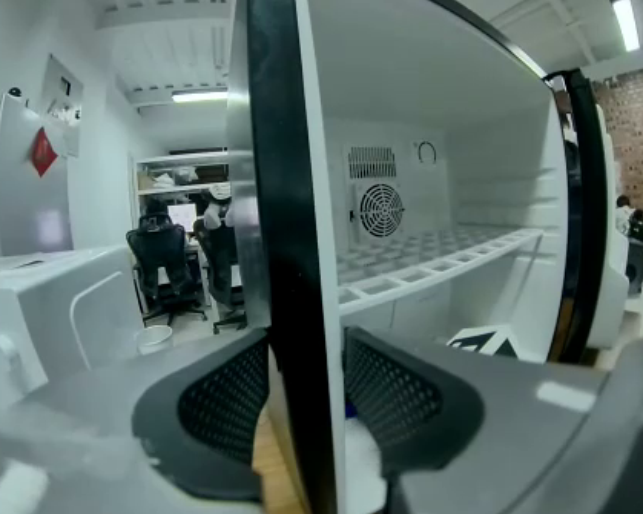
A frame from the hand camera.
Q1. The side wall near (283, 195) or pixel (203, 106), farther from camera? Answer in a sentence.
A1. Between the side wall near (283, 195) and pixel (203, 106), the greater distance from the camera belongs to pixel (203, 106).

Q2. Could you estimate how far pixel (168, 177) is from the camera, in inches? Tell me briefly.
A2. Pixel (168, 177) has a depth from the camera of 104.8 inches.

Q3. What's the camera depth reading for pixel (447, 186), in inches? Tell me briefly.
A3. Looking through the camera, pixel (447, 186) is about 15.7 inches away.

